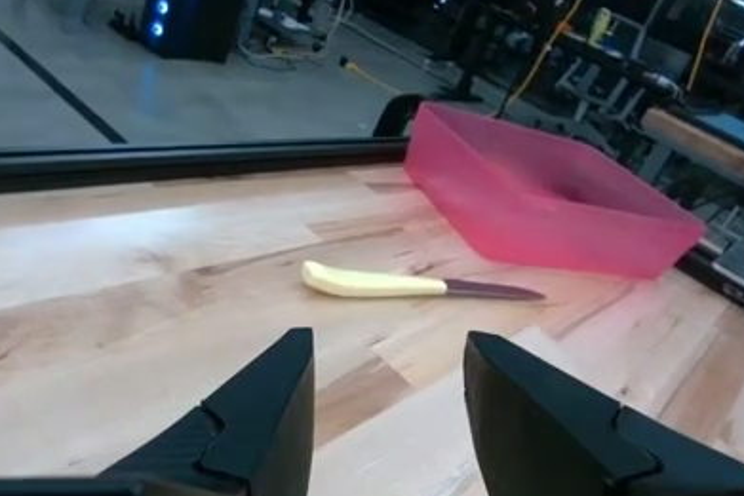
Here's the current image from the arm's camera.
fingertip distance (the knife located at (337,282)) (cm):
26.7
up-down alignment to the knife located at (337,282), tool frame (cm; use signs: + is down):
9.2
